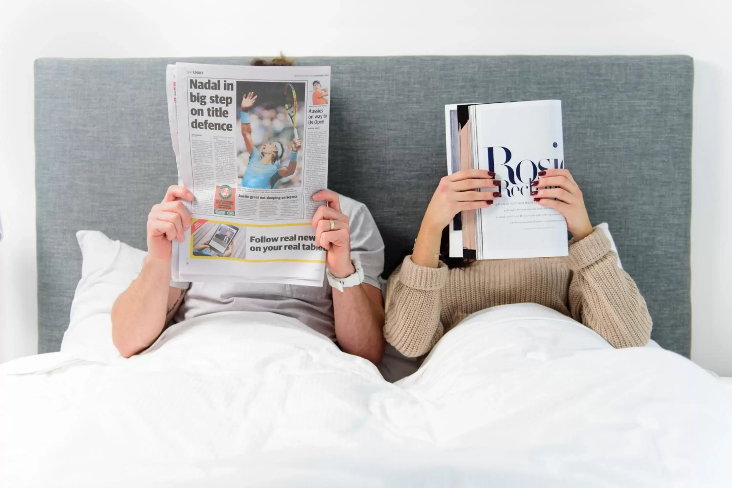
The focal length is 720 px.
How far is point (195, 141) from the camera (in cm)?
131.9
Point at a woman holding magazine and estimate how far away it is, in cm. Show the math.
Position in the image: (509, 281)
Endpoints: (395, 270), (635, 283)
Apparent span = sqrt((635 - 395)^2 + (283 - 270)^2) = 240 px
Physical span ≈ 47.2 cm
Distance = focal length * physical span / apparent span = 720 * 47.2 / 240 = 141.6 cm
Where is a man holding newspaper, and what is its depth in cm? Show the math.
Position in the image: (254, 271)
Endpoints: (177, 65), (372, 361)
Apparent span = sqrt((372 - 177)^2 + (361 - 65)^2) = 354 px
Physical span ≈ 67.1 cm
Distance = focal length * physical span / apparent span = 720 * 67.1 / 354 = 136.5 cm
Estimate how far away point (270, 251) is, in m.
1.368
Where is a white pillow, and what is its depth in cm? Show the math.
Position in the image: (99, 295)
Endpoints: (86, 358), (110, 239)
Apparent span = sqrt((110 - 86)^2 + (358 - 239)^2) = 121 px
Physical span ≈ 26.3 cm
Distance = focal length * physical span / apparent span = 720 * 26.3 / 121 = 156.5 cm
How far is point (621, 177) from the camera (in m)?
1.660
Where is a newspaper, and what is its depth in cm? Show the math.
Position in the image: (249, 170)
Endpoints: (245, 67), (254, 280)
Apparent span = sqrt((254 - 245)^2 + (280 - 67)^2) = 213 px
Physical span ≈ 39.5 cm
Distance = focal length * physical span / apparent span = 720 * 39.5 / 213 = 133.5 cm
